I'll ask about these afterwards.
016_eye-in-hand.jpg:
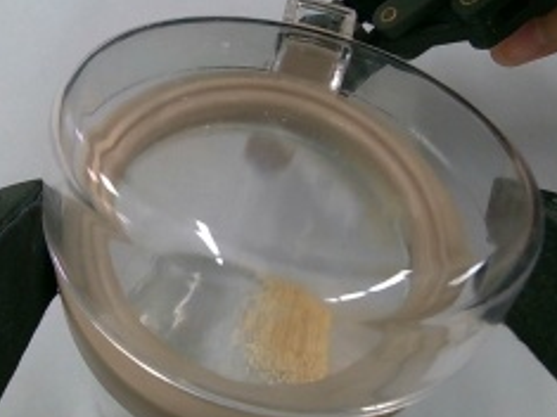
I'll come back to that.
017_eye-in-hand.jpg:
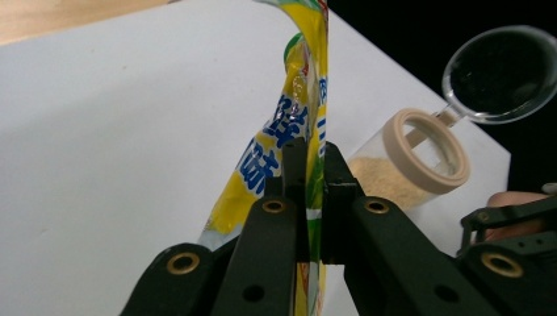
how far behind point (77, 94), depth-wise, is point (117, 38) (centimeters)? 5.0
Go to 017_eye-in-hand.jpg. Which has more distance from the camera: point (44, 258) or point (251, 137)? point (251, 137)
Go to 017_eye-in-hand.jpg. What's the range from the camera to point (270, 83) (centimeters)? 34.7
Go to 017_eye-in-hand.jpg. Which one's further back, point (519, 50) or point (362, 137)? point (362, 137)
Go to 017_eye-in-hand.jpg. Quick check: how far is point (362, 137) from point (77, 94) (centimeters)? 30.2
